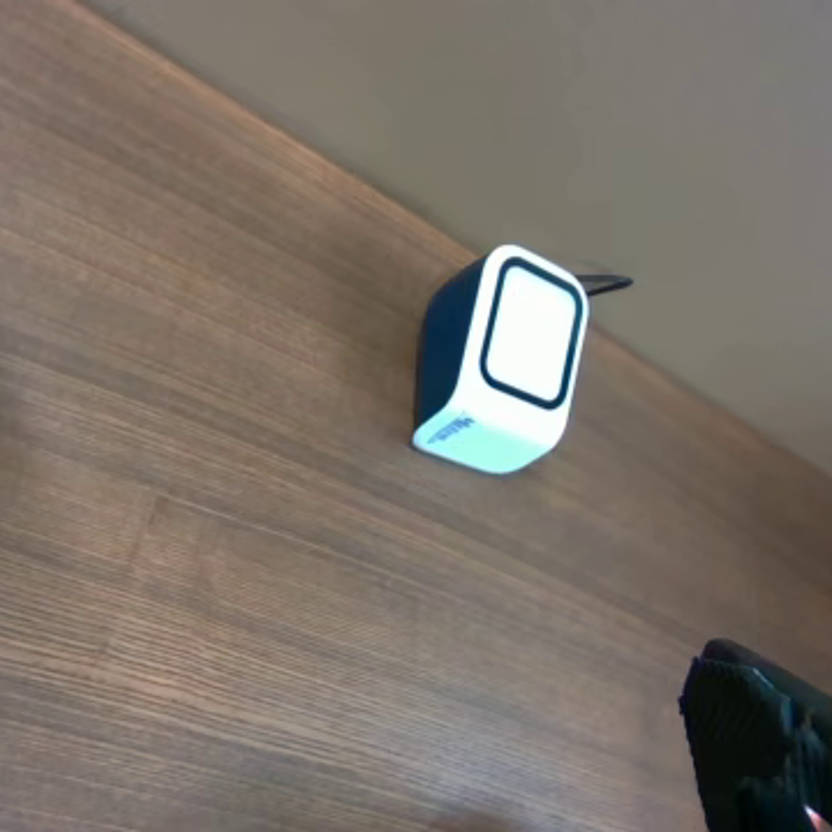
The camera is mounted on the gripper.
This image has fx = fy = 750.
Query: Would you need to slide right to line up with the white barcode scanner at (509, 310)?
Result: Yep.
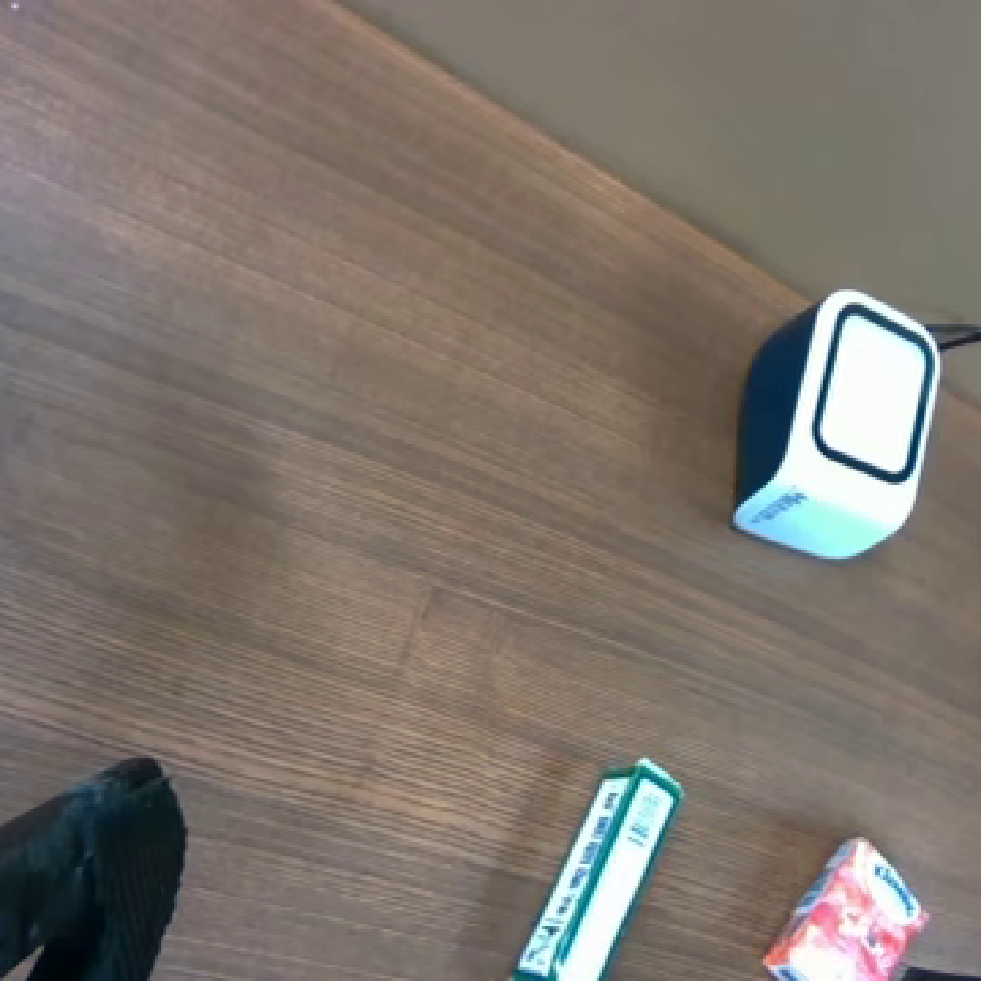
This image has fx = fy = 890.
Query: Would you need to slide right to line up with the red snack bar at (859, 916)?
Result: Yep.
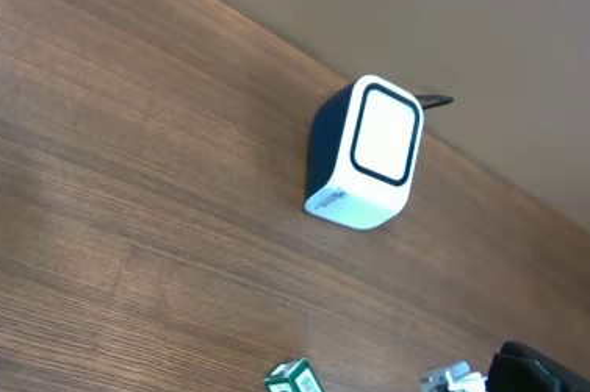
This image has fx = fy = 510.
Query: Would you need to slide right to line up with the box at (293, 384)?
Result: Yep.
